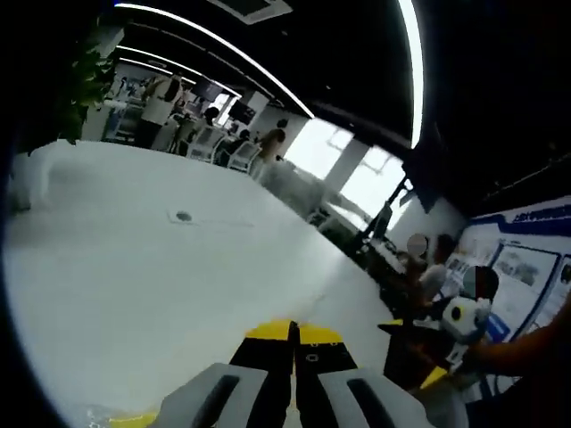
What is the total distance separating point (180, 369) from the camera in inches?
5.93

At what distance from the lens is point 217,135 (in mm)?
2269

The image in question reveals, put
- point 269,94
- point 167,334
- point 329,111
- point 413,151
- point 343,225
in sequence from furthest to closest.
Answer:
point 269,94
point 329,111
point 343,225
point 413,151
point 167,334

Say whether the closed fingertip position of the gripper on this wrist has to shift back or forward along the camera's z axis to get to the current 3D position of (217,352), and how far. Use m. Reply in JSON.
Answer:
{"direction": "forward", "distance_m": 0.080}

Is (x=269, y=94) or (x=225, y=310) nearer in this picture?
(x=225, y=310)

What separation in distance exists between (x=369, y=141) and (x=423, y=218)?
7.866ft

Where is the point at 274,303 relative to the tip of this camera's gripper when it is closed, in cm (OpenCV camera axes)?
(-3.9, 9.1, 23.6)

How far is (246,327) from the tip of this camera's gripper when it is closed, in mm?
196

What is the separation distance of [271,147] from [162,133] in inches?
80.15

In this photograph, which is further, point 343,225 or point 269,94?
point 269,94

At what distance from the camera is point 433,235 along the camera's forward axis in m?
3.535

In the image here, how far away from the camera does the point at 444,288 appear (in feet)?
7.476

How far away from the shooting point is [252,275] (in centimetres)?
39.6

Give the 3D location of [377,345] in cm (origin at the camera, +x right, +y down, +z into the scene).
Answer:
(21.7, 29.5, 39.8)

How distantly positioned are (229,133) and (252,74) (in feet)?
8.151

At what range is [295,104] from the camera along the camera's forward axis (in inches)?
193.77

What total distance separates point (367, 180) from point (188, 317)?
4.802m

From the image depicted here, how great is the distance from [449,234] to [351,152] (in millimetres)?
3229

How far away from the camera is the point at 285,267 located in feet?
1.664

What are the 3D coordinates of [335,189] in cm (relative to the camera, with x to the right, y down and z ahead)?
(105.2, -112.4, 473.0)

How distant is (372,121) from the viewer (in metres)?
3.476

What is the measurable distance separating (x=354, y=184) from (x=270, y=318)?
468.0cm

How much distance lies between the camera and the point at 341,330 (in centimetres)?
39.1

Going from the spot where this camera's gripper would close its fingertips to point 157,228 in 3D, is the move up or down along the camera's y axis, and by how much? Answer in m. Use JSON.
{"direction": "up", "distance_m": 0.060}

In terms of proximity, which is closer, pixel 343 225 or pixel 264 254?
pixel 264 254

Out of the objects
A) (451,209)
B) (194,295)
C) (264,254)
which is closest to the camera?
(194,295)

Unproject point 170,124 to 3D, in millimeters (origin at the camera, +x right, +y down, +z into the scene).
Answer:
(-1839, -1608, 1997)
